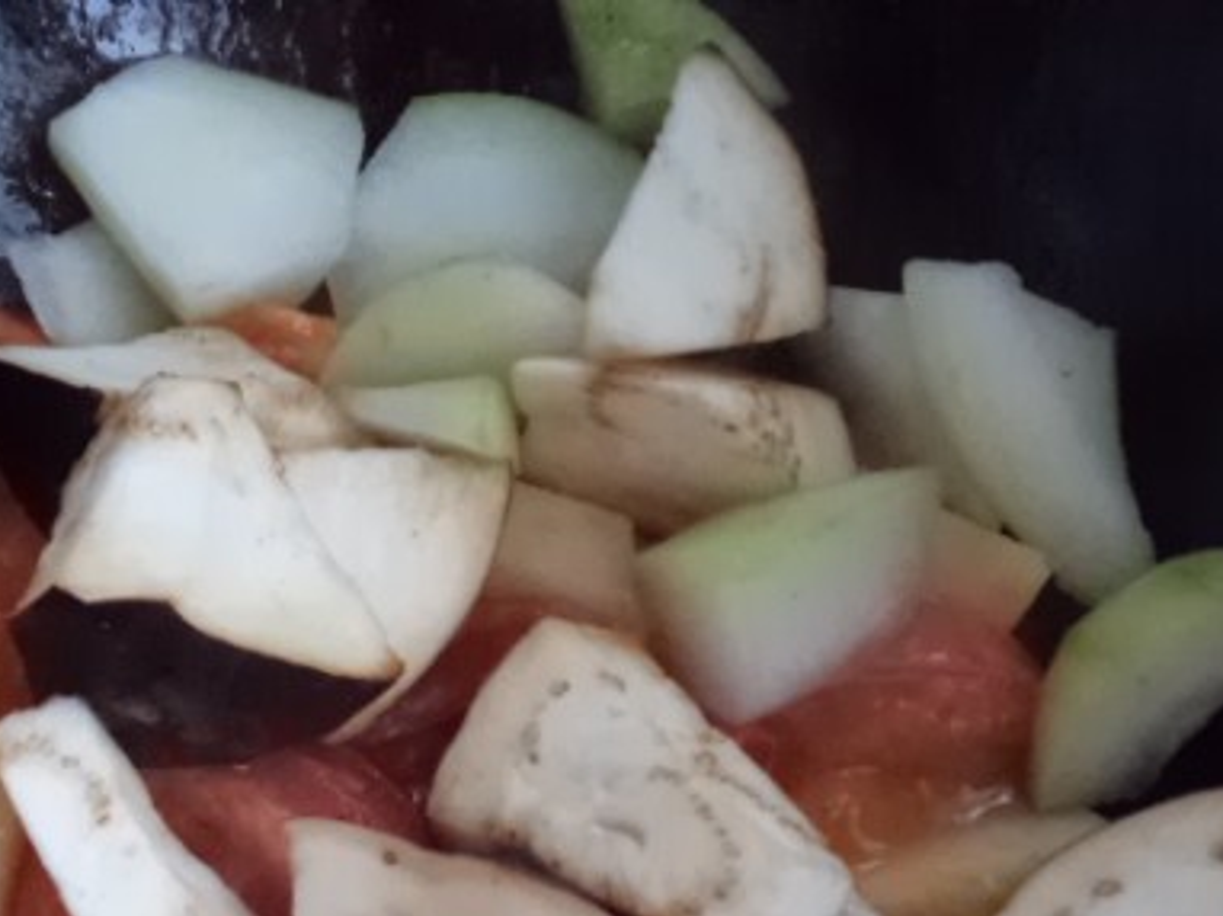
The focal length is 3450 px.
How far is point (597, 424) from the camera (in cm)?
37.4
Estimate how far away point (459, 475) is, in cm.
36.6
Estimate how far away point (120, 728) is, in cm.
35.4
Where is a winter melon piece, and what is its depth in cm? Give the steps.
Position in the image: (485, 193)
Edge pixels: (356, 222), (638, 158)
Span in pixels = √((638 - 356)² + (222 - 158)²) = 289 px
True span ≈ 3.3 cm
Distance = focal length × true span / span in pixels = 3450 × 3.3 / 289 = 39.4 cm
